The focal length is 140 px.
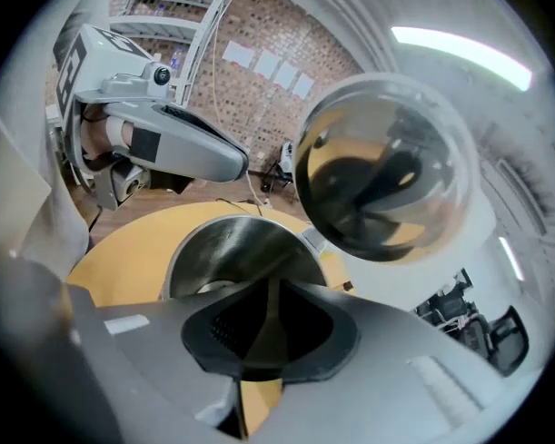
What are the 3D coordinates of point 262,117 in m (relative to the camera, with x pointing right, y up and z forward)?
(-0.202, 1.371, 1.515)

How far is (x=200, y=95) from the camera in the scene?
1030 millimetres

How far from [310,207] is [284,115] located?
2.064 metres

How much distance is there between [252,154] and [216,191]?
0.810 m

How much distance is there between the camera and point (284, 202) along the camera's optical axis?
210.0cm

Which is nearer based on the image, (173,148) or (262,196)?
(173,148)

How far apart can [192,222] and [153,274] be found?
0.175m

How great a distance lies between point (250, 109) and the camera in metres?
1.375

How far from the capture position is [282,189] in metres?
2.322

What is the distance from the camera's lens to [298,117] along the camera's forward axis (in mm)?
1672

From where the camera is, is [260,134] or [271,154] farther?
[271,154]

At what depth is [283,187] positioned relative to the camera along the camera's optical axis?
2.386 m

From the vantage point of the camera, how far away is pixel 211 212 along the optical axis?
0.419 m

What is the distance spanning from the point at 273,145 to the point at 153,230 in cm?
204.7

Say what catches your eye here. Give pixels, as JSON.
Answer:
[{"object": "tea bag", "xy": [258, 344]}]

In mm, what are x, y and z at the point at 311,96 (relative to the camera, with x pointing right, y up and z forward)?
(476, 1733, 1448)

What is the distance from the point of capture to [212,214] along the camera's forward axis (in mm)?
417

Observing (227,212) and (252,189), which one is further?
(252,189)
